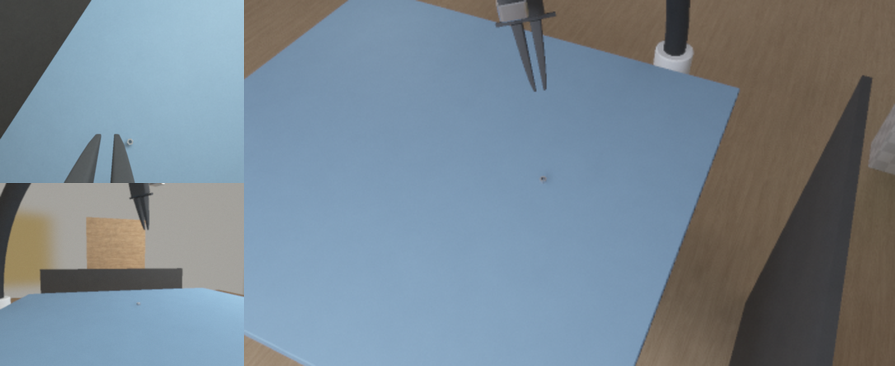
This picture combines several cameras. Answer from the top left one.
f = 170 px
d(the nut seen at (130, 139), the spot at (145, 59)) ... 195 millimetres
estimated depth of the spot at (13, 36) ... 557 millimetres
lens-to-nut seen at (130, 139) distance ... 377 millimetres
3D dist the spot at (175, 144) to the spot at (3, 65) ... 613 millimetres
the spot at (150, 43) distance from viewpoint ... 415 millimetres
